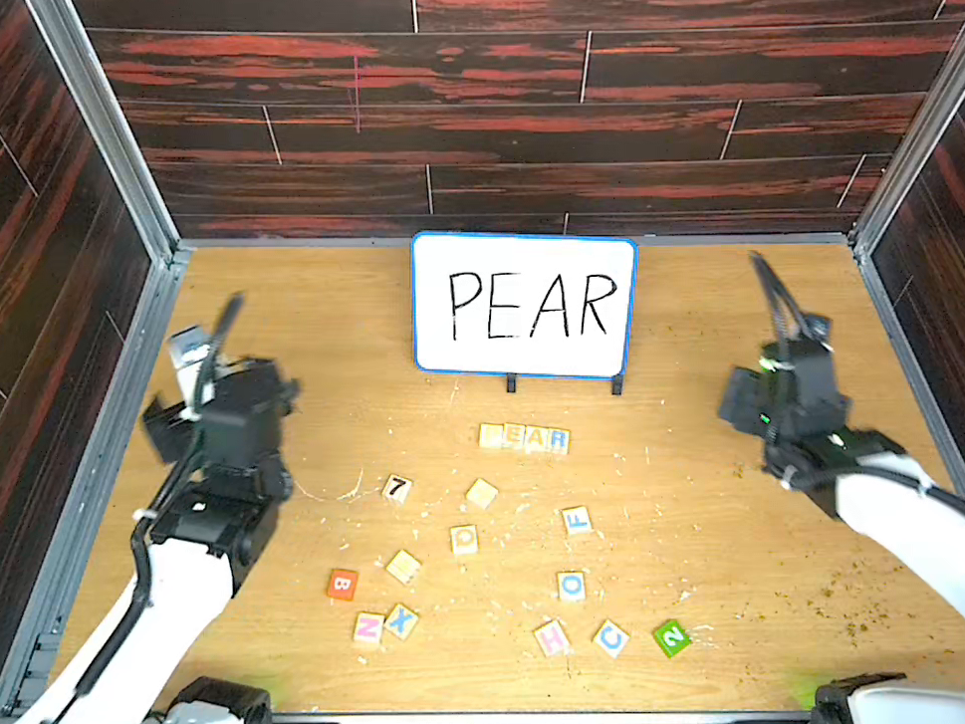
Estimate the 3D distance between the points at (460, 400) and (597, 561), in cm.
28.6
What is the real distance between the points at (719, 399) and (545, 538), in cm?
27.1
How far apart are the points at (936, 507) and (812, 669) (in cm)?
36.5
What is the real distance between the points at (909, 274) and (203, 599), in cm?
108.6
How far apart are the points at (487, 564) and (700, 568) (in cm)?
25.7
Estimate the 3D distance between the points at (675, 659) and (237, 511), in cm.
52.2
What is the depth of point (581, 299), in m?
0.974
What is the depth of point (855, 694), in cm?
64.6
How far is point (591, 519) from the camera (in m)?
0.904
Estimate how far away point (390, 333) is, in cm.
110.1
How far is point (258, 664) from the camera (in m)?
0.819
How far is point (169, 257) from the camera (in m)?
1.234
